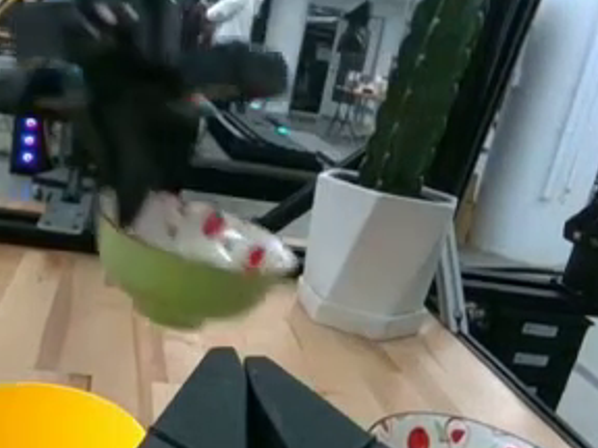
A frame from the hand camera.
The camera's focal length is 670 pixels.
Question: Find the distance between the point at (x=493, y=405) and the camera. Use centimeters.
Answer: 67.5

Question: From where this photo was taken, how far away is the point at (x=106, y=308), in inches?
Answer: 26.9

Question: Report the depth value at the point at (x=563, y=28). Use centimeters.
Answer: 416.8

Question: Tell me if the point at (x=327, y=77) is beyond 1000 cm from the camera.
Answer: no

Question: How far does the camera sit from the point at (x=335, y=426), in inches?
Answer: 3.1

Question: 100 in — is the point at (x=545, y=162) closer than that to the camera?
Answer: no

